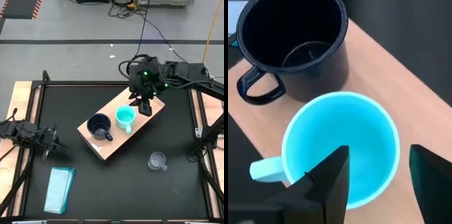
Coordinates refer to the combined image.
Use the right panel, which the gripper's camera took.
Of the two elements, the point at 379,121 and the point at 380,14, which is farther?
the point at 380,14

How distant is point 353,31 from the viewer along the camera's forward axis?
0.994 ft

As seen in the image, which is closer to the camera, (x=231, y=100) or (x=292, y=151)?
(x=292, y=151)

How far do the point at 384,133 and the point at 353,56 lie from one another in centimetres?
14.0

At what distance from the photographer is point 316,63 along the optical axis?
0.194m

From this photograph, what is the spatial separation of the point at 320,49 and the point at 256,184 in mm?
254

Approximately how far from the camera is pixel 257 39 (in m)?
0.237

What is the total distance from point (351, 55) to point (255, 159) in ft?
0.834

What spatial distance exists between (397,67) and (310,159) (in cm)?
15.5

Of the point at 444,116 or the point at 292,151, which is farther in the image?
the point at 444,116

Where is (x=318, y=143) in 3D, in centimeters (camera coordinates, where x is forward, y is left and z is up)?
(22.4, 2.0, -3.0)

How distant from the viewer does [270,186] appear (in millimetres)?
397

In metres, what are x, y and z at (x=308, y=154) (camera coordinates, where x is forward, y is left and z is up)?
(0.210, 0.027, -0.038)

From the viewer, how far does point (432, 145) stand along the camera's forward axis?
0.247 m

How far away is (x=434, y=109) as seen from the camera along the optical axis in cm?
25.9

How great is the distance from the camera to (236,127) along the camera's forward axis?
1.440ft

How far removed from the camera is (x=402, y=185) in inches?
9.36

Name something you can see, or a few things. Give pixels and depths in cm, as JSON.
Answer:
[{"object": "turquoise mug", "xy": [357, 128], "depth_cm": 22.1}]
